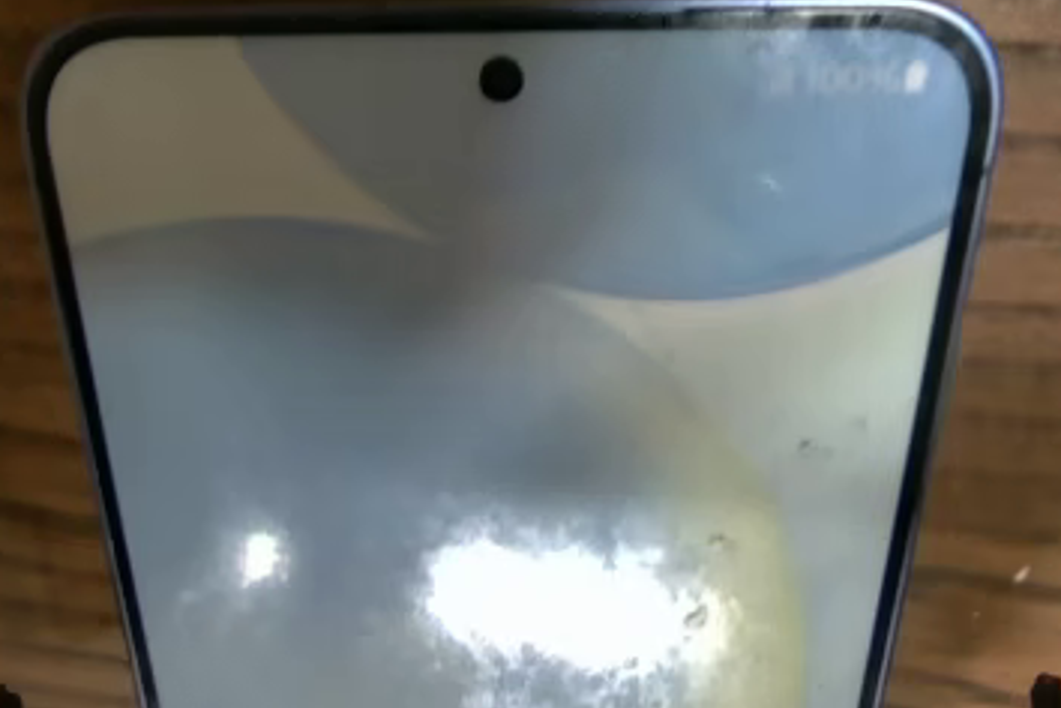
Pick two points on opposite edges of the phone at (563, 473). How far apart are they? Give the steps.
True size ≈ 7.6 cm
Opposite edges: (98, 479), (925, 469)
Size in pixels = sqrt((925 - 98)^2 + (479 - 469)^2) = 827 px
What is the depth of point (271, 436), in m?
0.088
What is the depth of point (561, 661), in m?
0.098
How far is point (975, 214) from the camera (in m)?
0.078
